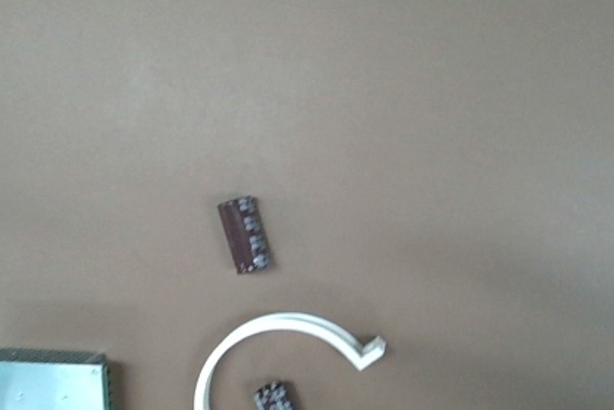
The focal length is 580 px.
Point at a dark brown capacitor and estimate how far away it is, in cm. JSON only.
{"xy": [240, 216], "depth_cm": 46.7}
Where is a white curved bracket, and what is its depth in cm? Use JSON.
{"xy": [361, 355], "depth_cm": 47.3}
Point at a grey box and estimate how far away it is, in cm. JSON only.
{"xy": [30, 394], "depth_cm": 50.6}
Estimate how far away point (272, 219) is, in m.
0.490
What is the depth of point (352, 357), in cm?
47.3
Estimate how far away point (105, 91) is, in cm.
49.2
